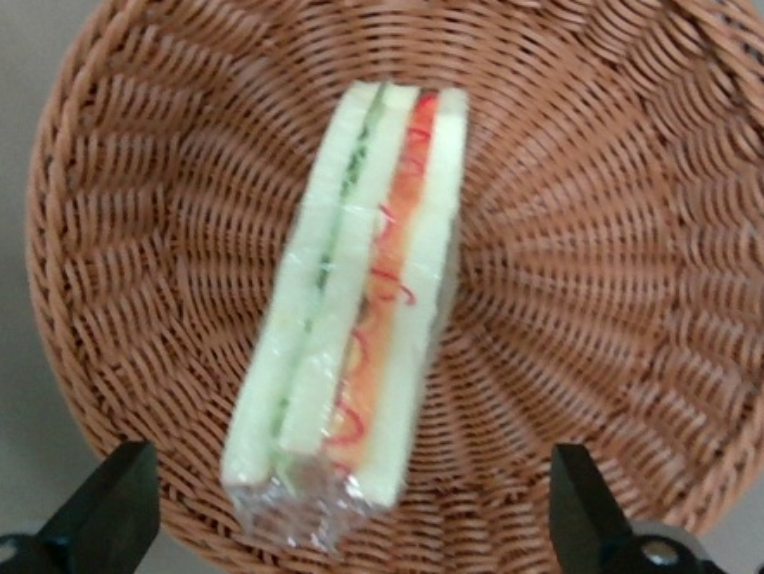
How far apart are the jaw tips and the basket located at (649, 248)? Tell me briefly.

Close to 16.1 centimetres.

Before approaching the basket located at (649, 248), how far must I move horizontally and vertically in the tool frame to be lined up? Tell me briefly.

Go 11.0 centimetres to the right and 3.0 centimetres up.

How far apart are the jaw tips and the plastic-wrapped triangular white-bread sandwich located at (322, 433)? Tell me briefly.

Close to 2.2 centimetres.

